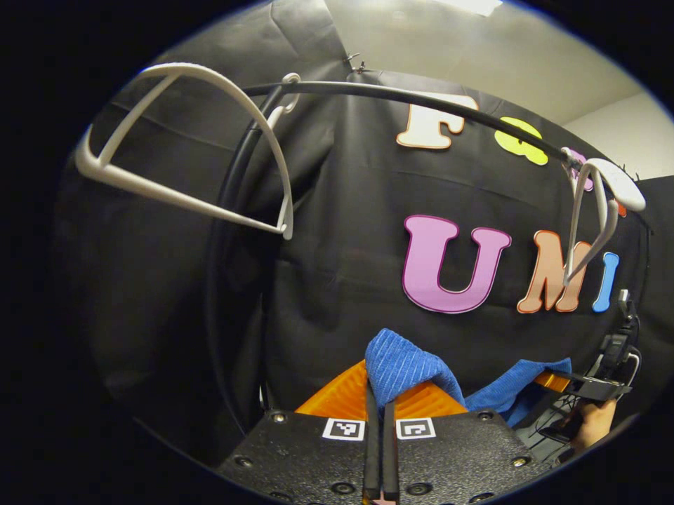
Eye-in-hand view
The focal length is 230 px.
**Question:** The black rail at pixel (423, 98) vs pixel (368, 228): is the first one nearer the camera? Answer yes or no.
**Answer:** Yes.

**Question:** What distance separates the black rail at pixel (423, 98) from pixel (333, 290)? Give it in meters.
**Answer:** They're about 0.53m apart.

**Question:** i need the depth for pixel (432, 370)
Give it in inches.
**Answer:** It's roughly 4in from the lens.

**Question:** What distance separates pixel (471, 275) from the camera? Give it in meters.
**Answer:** That's 0.53m.

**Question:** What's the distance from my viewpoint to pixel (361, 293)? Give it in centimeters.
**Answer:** It's 60cm away.

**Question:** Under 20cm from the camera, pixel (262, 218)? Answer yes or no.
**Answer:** No.

